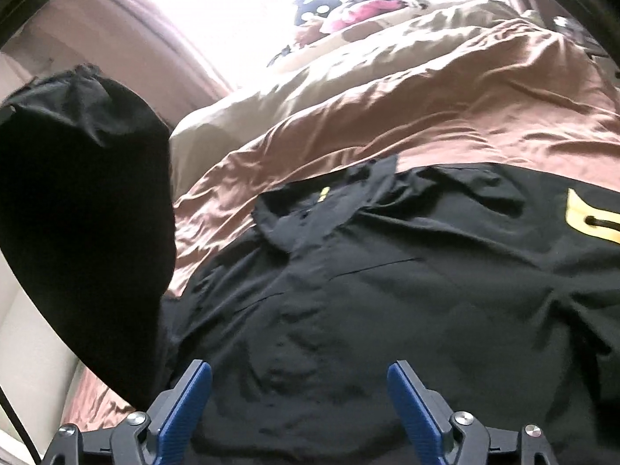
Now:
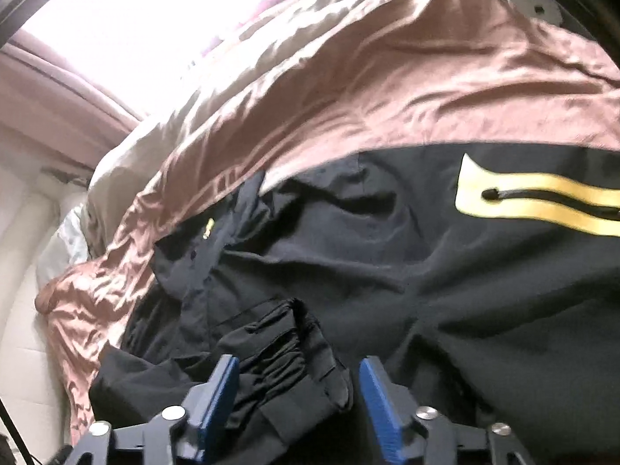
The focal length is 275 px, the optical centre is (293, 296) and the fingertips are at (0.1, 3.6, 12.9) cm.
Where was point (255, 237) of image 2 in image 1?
[398, 207]
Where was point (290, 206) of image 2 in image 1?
[431, 189]
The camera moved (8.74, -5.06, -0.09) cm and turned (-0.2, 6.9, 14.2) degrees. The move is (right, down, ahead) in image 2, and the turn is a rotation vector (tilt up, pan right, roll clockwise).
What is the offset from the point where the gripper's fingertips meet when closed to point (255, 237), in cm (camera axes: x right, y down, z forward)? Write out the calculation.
In image 1: (398, 207)
Lens distortion: noticeable, but triangulation still works here
Corrected for the turn = (398, 207) rotated by (0.2, -6.9, -14.2) degrees = (338, 191)
Disparity in x = 338 - 255 = 83 px
Pixels from centre = 338 - 293 = 45 px
Depth = (focal length * move right - pixels from centre * move ahead) / disparity = (275 * 8.74 - 45 * (-0.09)) / 83 = (2403.5 - (-4.05)) / 83 = 2407.55 / 83 = 29.0 cm
Right of the camera = (x - centre x) * depth / focal length = (255 - 293) * 29.0 / 275 = -4.0 cm
Down from the camera = (y - centre y) * depth / focal length = (237 - 296) * 29.0 / 275 = -6.2 cm
Offset = (right, down, depth) - fingertips = (-4.0, -6.2, 29.0) - (0.1, 3.6, 12.9) = (-4.1, -9.8, 16.1) cm
Would the fingertips close on that exact spot? no
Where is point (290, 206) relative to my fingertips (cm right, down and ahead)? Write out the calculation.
In image 1: (431, 189)
Lens distortion: too large to triangulate
Depth: about 29.0 cm
Right of the camera: about -0.3 cm
Down from the camera: about -9.8 cm
Offset = (right, down, depth) - fingertips = (-0.3, -9.8, 29.0) - (0.1, 3.6, 12.9) = (-0.4, -13.4, 16.1) cm
Would the fingertips close on that exact spot? no
